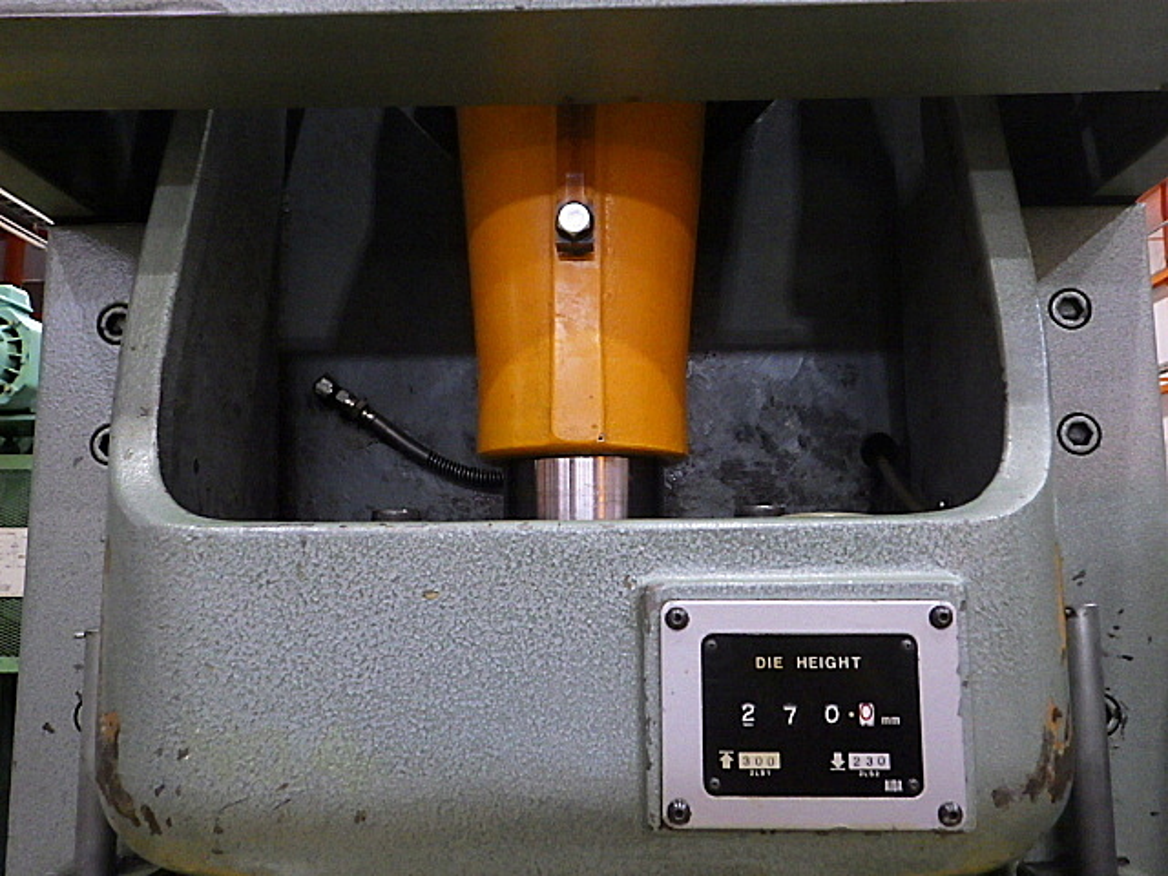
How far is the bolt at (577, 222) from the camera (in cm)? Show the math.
Endpoints: (574, 200), (574, 243)
Physical size ≈ 2.4 cm
Size in pixels = 243 - 200 = 43 px
Focal length ≈ 940 px
Distance = focal length × physical size / size in pixels = 940 × 2.4 / 43 = 52.5 cm
